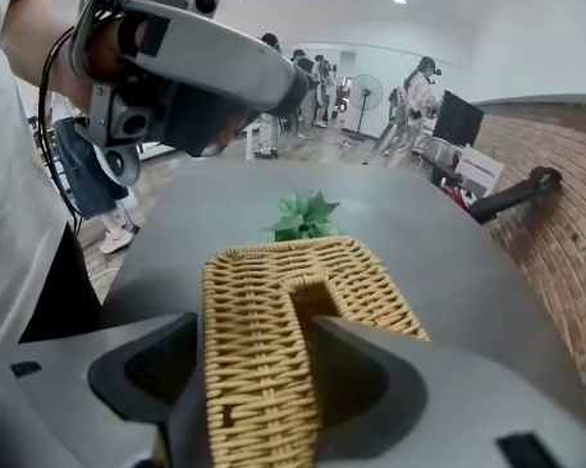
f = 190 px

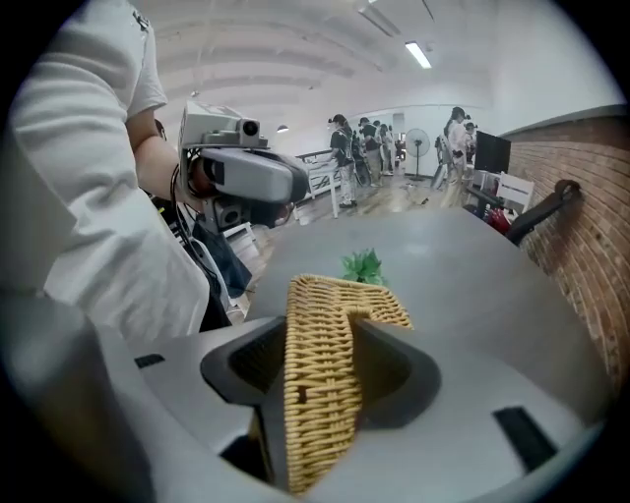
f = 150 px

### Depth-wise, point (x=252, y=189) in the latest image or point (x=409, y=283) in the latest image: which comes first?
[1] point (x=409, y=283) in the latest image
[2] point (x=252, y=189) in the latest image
[2] point (x=252, y=189) in the latest image

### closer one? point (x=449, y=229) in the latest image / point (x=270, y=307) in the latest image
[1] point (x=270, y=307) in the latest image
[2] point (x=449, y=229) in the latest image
[1] point (x=270, y=307) in the latest image

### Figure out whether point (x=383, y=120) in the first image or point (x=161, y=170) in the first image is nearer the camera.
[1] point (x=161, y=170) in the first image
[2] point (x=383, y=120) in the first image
[1] point (x=161, y=170) in the first image

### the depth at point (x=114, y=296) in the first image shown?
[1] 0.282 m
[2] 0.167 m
[2] 0.167 m

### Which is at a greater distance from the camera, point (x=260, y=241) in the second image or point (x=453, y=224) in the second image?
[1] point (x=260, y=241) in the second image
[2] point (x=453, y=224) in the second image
[1] point (x=260, y=241) in the second image

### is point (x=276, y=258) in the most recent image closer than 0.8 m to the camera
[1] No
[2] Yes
[2] Yes

